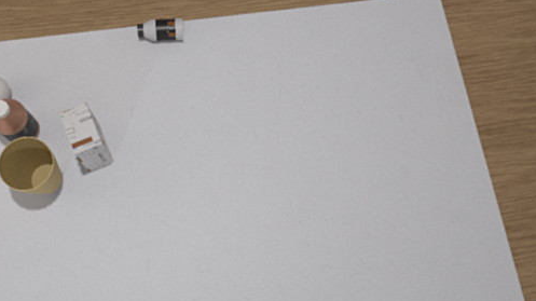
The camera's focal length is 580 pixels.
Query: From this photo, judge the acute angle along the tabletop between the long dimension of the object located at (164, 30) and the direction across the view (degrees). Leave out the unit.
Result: 5
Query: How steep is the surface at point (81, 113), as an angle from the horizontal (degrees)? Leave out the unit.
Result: 0
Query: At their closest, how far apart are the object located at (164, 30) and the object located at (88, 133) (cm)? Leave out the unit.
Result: 20
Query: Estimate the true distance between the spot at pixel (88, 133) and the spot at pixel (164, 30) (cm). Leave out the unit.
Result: 30
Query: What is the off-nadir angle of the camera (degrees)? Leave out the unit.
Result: 15
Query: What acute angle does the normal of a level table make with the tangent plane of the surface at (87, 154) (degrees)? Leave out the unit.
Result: 1
